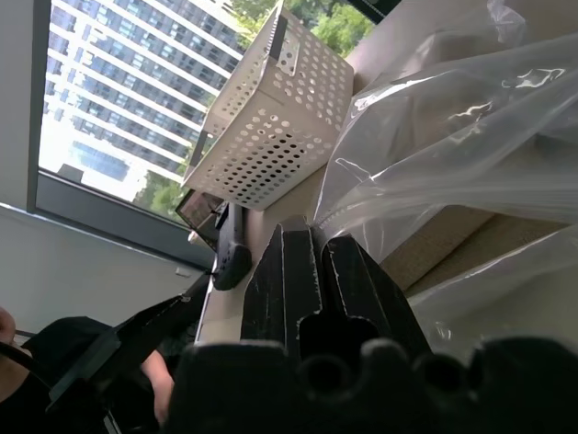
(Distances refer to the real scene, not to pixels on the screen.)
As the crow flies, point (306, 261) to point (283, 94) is 33 centimeters.
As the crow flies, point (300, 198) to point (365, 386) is 44 centimeters.
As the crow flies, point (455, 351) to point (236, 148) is 33 centimeters.
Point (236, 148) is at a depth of 45 centimeters.
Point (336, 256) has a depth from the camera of 8 centimeters.
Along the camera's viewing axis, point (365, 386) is 5 centimeters out.
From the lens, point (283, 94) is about 38 centimeters away.
